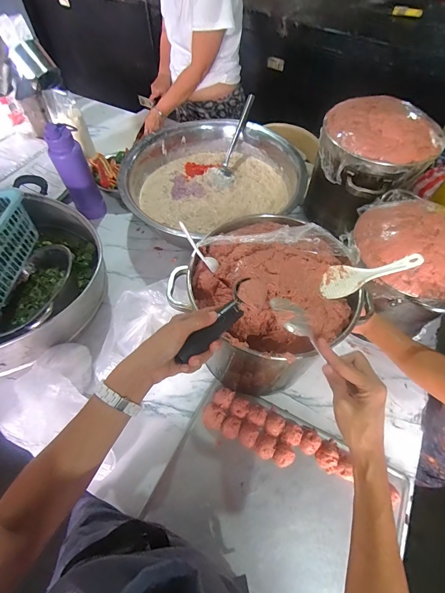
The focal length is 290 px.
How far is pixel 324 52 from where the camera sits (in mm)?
1456

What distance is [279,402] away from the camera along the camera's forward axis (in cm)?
70.5

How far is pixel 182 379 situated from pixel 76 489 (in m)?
0.392

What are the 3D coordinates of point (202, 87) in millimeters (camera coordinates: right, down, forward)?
(-76, -782, 1099)

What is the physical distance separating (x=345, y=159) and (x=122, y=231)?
0.711 m

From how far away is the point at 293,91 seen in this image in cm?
163.8

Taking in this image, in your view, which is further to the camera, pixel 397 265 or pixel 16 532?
pixel 397 265

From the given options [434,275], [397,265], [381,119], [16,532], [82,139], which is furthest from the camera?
[82,139]

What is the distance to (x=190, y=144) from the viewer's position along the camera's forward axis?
103.0cm

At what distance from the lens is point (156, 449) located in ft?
2.119

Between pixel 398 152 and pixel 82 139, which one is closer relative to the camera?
pixel 398 152

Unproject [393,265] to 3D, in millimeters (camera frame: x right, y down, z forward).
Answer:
(295, -53, 508)

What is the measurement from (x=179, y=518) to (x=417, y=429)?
1.798 ft

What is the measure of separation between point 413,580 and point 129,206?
1657 millimetres

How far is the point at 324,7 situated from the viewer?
147.6 centimetres

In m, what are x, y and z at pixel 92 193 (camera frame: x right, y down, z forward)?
(-0.418, -0.329, 0.942)

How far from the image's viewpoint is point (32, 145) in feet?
3.853

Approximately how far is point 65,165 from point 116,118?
2.195 feet

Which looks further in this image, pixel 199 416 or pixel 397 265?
pixel 199 416

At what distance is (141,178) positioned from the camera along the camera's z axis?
3.157ft

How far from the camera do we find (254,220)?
0.616 m

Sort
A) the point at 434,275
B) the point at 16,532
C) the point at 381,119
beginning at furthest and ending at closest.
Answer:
the point at 381,119 → the point at 434,275 → the point at 16,532

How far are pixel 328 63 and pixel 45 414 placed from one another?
189.0cm
